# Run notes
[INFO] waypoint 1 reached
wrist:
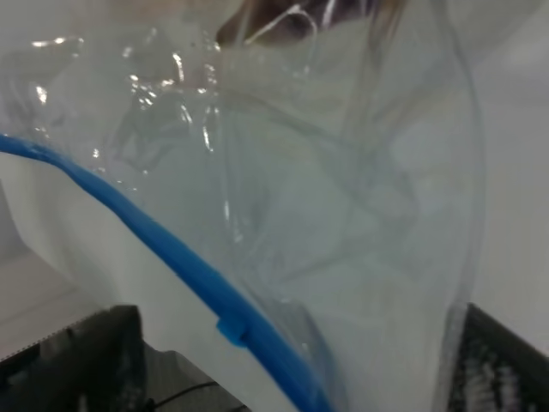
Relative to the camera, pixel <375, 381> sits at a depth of 268 millimetres.
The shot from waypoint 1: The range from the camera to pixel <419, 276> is 224 millimetres.
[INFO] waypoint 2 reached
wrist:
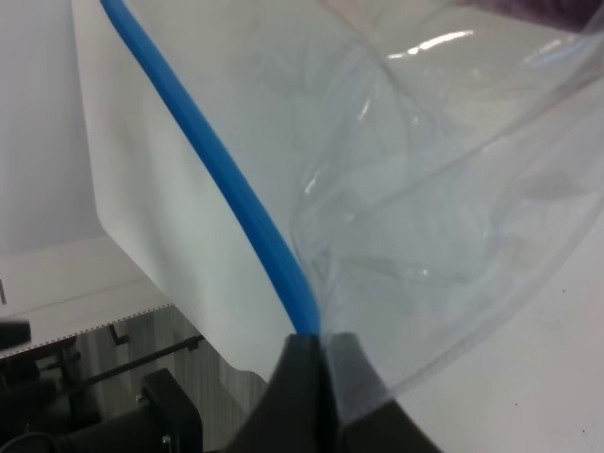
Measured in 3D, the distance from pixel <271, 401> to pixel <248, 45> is 327 millimetres.
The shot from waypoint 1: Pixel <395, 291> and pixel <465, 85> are 99 millimetres apart.
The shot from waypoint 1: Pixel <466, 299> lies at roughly 211 millimetres from the camera.
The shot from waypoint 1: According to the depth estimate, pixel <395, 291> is 237 millimetres from the camera.
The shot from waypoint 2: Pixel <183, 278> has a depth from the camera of 554 millimetres.
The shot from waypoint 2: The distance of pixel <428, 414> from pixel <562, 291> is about 113 millimetres.
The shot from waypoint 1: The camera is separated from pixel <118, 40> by 340 millimetres.
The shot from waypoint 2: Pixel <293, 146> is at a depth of 365 millimetres.
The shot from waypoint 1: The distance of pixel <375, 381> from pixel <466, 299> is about 82 millimetres.
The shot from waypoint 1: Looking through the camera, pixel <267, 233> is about 292 millimetres away.
